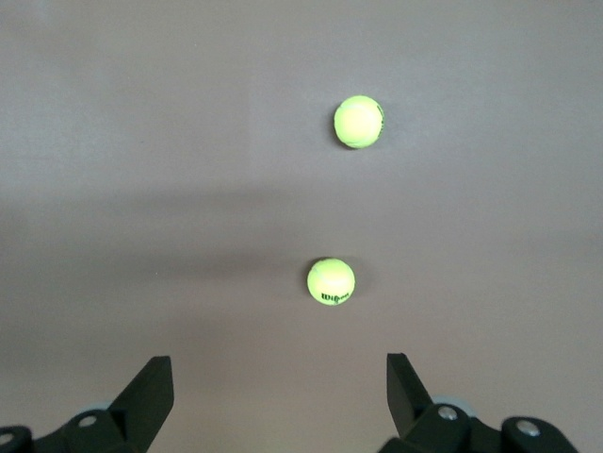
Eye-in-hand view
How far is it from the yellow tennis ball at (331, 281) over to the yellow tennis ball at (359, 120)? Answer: around 8.7 inches
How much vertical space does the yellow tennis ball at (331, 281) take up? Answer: around 2.3 inches
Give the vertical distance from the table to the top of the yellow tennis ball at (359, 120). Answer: around 2.4 inches
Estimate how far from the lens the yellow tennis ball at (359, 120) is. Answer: around 18.3 inches
